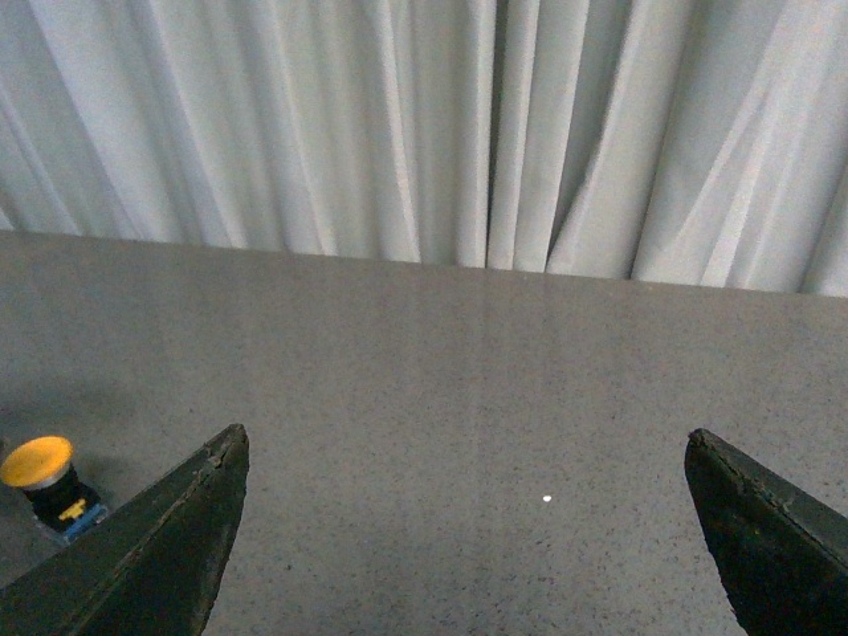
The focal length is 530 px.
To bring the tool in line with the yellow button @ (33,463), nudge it left.
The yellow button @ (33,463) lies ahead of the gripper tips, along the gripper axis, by 6.2 inches.
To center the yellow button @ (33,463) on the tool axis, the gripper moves 9.7 inches left and 6.5 inches down.
